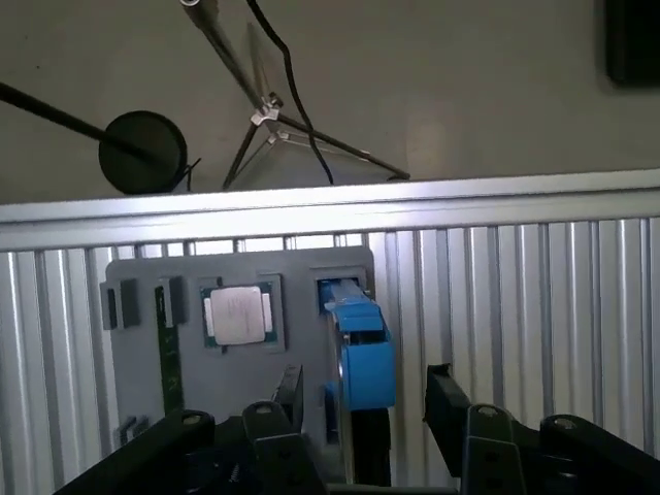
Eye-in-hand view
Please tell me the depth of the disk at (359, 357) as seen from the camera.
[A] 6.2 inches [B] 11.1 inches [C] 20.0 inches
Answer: A
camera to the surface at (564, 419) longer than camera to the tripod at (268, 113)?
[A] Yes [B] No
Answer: B
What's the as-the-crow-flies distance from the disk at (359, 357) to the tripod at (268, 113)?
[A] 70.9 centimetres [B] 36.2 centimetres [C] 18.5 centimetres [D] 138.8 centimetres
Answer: A
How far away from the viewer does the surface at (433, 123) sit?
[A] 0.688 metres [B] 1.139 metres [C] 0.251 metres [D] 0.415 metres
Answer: B
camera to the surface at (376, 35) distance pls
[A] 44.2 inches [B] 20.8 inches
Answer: A
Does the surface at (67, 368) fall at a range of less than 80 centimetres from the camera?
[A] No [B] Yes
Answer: B
